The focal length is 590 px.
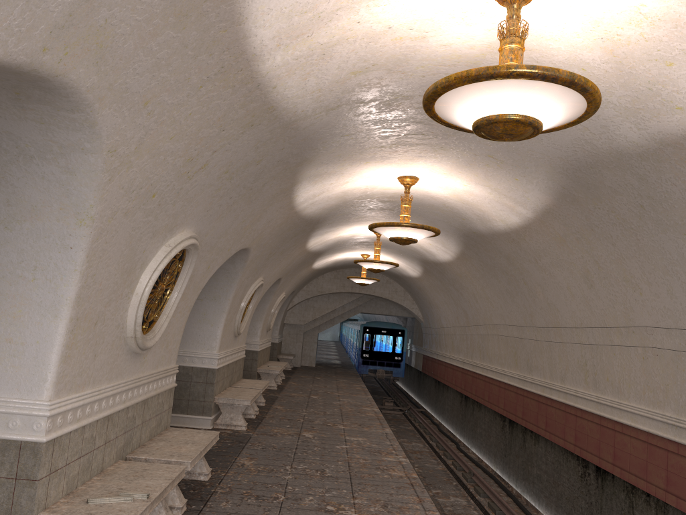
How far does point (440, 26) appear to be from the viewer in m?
4.07

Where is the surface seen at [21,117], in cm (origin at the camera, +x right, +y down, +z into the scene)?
(-165, -72, 305)

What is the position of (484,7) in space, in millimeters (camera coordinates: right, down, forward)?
(910, -1611, 3835)

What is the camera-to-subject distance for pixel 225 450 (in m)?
8.27

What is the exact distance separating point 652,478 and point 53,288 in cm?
651

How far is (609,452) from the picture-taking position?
305 inches

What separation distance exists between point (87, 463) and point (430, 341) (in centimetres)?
1788

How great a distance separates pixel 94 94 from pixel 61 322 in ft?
5.69

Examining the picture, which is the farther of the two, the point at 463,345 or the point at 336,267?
the point at 336,267

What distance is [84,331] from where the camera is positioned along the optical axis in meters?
4.23

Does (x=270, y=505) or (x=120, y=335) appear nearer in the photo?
(x=120, y=335)

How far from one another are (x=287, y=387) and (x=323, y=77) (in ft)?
42.4

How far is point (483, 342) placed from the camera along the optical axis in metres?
14.2

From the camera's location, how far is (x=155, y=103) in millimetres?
3376

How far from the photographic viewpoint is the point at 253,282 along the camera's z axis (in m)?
11.1

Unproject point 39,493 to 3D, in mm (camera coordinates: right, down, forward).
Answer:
(-1974, 1533, 3868)

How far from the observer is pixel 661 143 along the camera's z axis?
4.77 metres

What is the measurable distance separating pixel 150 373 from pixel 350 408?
8.10 meters

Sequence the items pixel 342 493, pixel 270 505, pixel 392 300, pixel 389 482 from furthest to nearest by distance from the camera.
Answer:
1. pixel 392 300
2. pixel 389 482
3. pixel 342 493
4. pixel 270 505

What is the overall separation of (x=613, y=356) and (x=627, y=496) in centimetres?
172

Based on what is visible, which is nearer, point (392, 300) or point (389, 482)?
point (389, 482)

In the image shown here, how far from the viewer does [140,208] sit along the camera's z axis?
4.23 m

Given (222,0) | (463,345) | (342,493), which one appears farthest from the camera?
(463,345)
